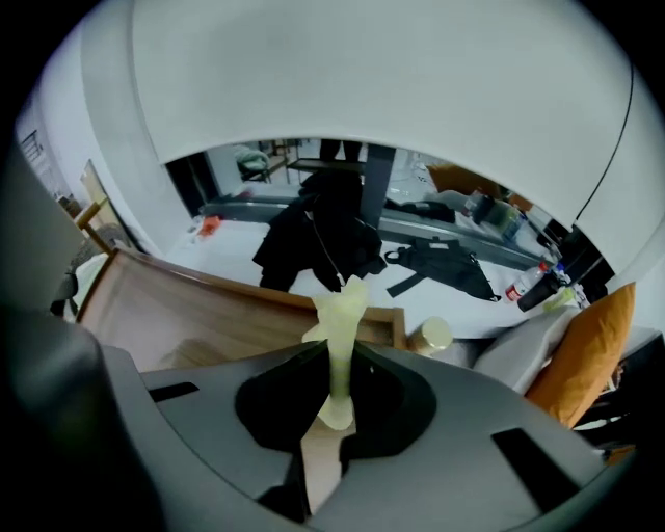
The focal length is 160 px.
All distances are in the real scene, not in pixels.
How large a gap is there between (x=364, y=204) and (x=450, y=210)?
0.617 m

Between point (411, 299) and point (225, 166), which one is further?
point (225, 166)

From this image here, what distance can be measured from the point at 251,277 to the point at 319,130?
478 millimetres

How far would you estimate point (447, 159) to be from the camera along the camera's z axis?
0.283 metres

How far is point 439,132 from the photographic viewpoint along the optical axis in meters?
0.246

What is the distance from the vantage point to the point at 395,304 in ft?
1.498

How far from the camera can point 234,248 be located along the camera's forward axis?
57.4 centimetres

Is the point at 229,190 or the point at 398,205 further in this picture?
the point at 229,190

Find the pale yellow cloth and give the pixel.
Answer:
(340, 322)

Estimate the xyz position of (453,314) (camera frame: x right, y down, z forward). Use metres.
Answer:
(0.370, 0.160, 0.430)

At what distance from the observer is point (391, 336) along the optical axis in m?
0.124

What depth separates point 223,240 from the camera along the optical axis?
0.602 m

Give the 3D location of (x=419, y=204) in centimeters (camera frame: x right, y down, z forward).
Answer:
(40.8, -30.8, 72.0)

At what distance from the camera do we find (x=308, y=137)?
312 millimetres

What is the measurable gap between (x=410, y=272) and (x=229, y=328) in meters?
0.544

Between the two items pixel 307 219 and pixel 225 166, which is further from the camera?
pixel 225 166

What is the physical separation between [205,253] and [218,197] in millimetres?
439

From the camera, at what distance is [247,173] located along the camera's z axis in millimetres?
1096
